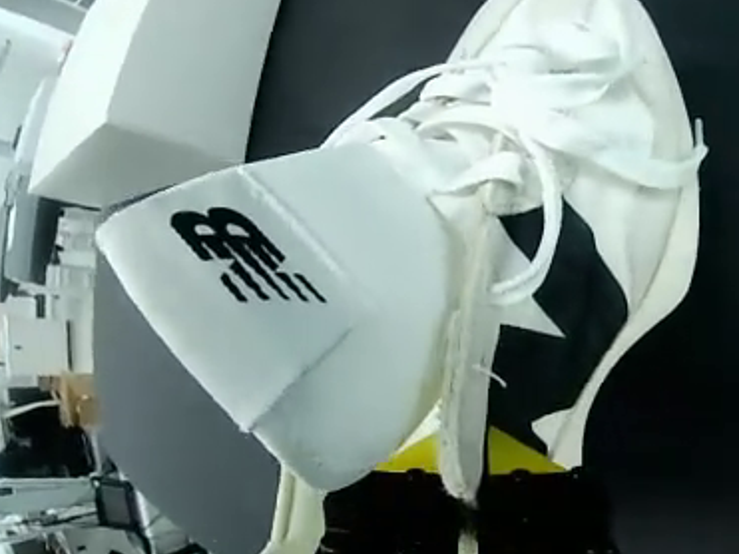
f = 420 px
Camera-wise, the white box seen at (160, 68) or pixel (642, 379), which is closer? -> pixel (642, 379)
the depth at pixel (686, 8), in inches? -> The camera is 6 inches from pixel (686, 8).
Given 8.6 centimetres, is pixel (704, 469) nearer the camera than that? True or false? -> false
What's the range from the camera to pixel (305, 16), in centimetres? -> It's about 34 centimetres away.
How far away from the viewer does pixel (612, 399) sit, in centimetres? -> Its depth is about 18 centimetres.
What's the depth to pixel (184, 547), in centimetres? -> Pixel (184, 547) sits about 153 centimetres away.
